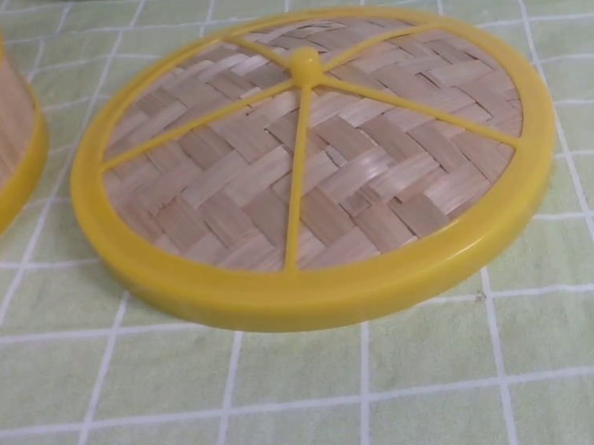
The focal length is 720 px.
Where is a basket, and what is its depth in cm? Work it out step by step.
Position in the image: (273, 222)
Endpoints: (72, 200), (552, 139)
Span in the image = √((552 - 72)² + (200 - 139)²) = 484 px
True span ≈ 21.3 cm
Depth = focal length × true span / span in the image = 720 × 21.3 / 484 = 31.7 cm
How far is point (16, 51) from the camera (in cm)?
45.2
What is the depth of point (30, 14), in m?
0.484
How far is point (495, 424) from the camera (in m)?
0.245
